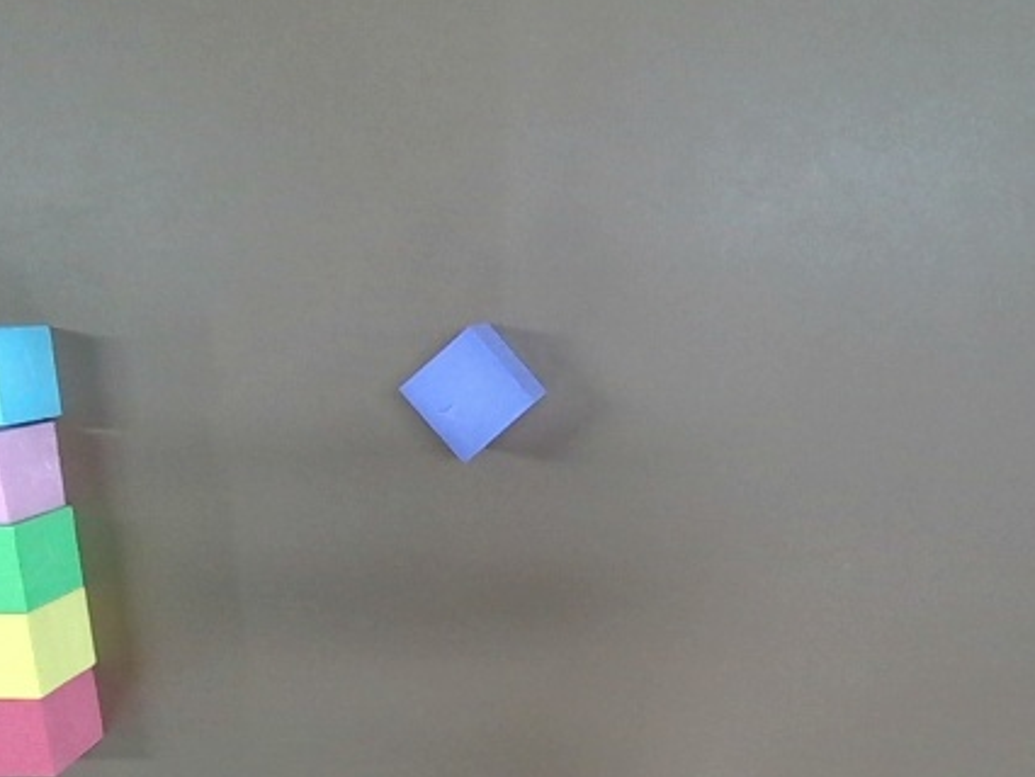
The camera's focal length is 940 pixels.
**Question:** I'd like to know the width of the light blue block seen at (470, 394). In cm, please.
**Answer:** 7 centimeters

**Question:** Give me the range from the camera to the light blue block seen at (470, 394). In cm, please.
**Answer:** 57 centimeters

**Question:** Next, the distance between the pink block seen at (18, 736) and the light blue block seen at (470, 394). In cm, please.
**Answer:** 39 centimeters

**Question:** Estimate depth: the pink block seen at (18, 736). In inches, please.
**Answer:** 25 inches

